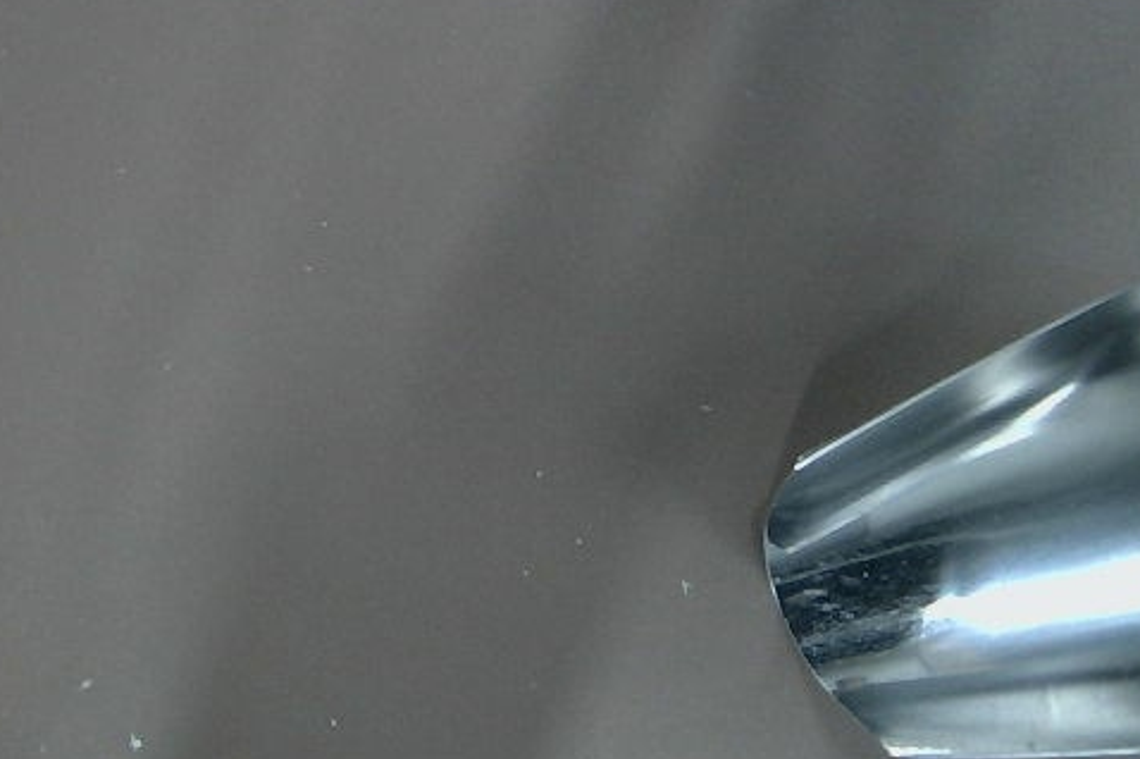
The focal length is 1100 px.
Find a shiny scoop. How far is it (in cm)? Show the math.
Location: (1007, 562)
Edge pixels: (1004, 349), (1004, 757)
Apparent size = 757 − 349 = 408 px
Real size ≈ 8.9 cm
Distance = focal length × real size / apparent size = 1100 × 8.9 / 408 = 24.0 cm
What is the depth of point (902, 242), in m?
0.26
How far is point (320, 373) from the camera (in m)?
0.28
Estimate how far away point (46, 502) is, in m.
0.28
